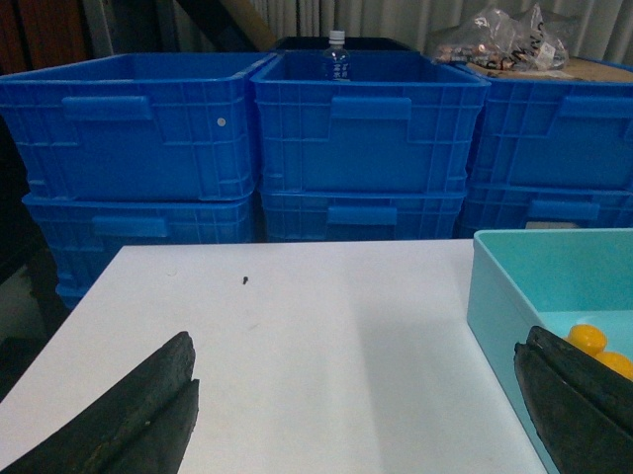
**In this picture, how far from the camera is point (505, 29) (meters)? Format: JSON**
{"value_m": 0.749}

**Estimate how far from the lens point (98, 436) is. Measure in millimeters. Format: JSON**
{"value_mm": 65}

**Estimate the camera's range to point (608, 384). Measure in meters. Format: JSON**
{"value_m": 0.076}

